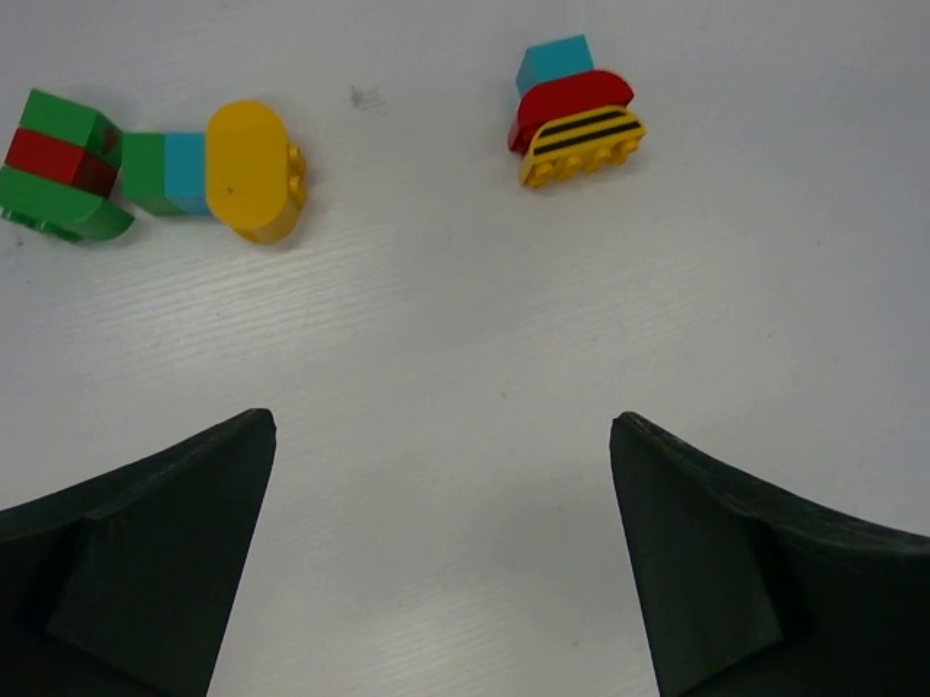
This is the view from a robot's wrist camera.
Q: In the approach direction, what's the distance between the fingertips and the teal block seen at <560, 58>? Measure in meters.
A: 0.216 m
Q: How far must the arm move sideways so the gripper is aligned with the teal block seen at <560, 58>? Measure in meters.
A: Right by 0.055 m
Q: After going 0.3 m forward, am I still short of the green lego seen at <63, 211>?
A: No
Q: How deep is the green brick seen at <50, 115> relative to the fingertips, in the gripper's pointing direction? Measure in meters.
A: 0.169 m
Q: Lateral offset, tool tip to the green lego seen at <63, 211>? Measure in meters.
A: Left by 0.178 m
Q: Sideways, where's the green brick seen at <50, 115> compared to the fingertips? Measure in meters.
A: Left by 0.185 m
